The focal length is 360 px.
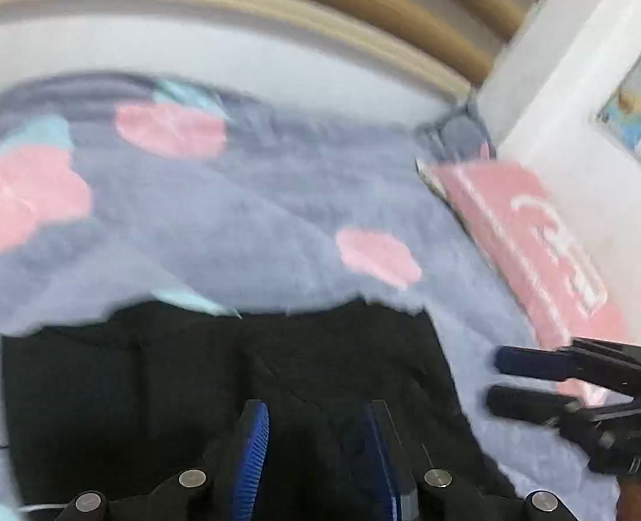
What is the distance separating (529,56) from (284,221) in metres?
0.94

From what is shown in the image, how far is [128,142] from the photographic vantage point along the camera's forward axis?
507mm

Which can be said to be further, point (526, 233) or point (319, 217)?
point (526, 233)

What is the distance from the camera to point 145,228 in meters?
0.41

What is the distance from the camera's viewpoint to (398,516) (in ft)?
0.20

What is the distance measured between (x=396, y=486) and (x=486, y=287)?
672mm

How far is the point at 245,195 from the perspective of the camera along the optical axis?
0.54 m

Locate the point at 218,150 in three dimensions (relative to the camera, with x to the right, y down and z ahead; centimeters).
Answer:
(-17.9, -20.0, 60.0)

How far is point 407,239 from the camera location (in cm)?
65.1

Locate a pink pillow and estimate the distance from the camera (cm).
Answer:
(529, 251), 70.9 cm

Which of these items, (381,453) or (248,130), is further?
(248,130)

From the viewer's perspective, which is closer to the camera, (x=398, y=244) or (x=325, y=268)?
(x=325, y=268)

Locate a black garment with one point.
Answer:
(223, 384)

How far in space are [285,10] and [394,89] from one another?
393 mm

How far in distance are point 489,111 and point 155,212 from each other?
98.9cm

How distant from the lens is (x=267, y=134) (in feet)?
2.28

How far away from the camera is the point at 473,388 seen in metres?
0.45

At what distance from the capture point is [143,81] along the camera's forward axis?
60.0 cm

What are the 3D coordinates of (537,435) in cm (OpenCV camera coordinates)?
(34.6, 26.2, 43.4)
